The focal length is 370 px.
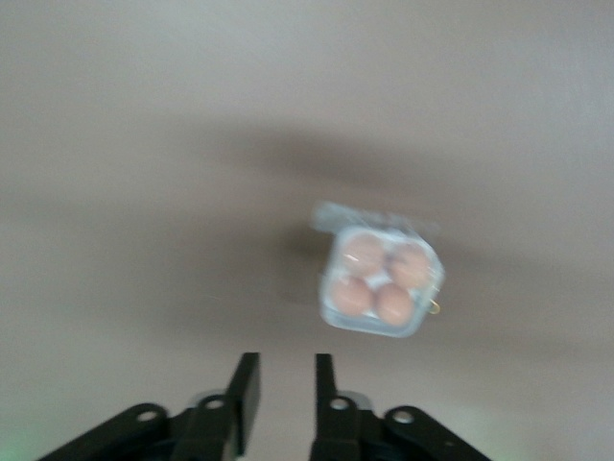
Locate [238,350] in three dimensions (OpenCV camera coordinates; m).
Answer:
(-0.085, 0.137, 0.440)

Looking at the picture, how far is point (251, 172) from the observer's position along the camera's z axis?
0.355m

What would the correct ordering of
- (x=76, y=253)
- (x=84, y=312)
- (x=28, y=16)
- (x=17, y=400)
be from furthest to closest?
(x=17, y=400) > (x=84, y=312) > (x=76, y=253) > (x=28, y=16)

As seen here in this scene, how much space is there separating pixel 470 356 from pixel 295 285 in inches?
10.05

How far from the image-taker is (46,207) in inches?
13.73

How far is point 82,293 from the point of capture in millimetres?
390

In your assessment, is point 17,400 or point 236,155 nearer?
point 236,155

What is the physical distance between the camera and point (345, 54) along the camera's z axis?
1.050 feet

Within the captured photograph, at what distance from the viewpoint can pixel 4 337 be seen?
1.319 feet

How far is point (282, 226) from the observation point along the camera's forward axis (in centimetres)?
38.1

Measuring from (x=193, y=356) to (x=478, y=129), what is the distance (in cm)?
39.6

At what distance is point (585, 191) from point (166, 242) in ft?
1.461

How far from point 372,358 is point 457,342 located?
0.356 feet

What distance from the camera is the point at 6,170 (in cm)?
33.2

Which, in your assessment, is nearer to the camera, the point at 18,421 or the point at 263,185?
the point at 263,185

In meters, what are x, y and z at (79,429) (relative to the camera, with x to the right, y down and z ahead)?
(-0.294, 0.248, 0.469)

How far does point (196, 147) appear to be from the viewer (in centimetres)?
34.0

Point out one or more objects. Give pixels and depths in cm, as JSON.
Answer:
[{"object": "box", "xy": [374, 329], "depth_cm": 39.4}]
